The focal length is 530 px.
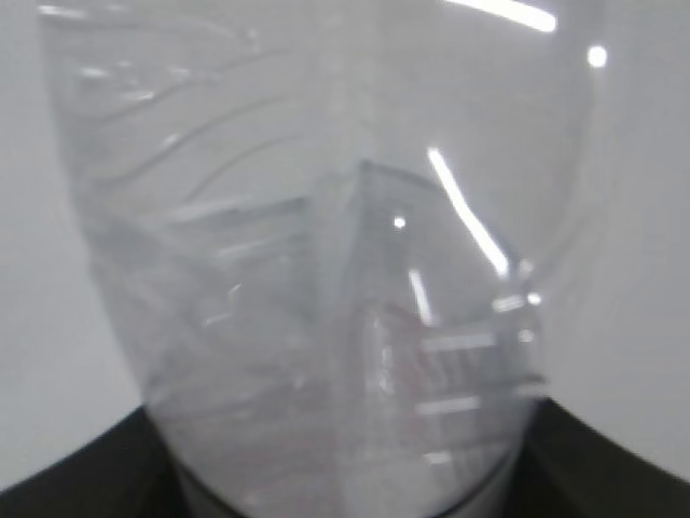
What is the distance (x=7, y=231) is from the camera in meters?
0.305

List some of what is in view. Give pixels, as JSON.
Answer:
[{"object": "bottle", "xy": [325, 248]}]

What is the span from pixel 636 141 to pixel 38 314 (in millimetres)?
363

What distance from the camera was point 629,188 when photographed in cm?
31.8

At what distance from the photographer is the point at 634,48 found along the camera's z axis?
33.8 centimetres

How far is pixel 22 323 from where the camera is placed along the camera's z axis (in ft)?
0.970

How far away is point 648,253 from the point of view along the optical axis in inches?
11.91

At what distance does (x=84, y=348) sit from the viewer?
0.966 feet

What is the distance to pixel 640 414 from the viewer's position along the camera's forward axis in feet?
0.940

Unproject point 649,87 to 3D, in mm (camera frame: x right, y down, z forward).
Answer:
(186, -93, 328)

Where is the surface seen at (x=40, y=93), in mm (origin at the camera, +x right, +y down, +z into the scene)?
(-183, -87, 318)

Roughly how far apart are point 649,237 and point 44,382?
0.348m

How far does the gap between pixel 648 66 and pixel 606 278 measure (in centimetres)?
14.0

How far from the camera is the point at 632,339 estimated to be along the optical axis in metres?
0.292

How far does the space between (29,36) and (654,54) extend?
0.385 m
